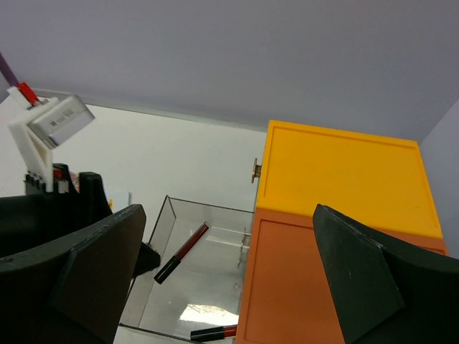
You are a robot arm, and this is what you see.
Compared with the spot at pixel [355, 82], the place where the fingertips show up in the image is lower.
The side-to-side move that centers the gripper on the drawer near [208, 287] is 3.5 centimeters left.
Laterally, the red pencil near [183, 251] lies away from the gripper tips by 6.1 centimeters left.
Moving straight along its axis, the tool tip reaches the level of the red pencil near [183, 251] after 9.0 centimeters.
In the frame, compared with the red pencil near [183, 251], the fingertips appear higher.
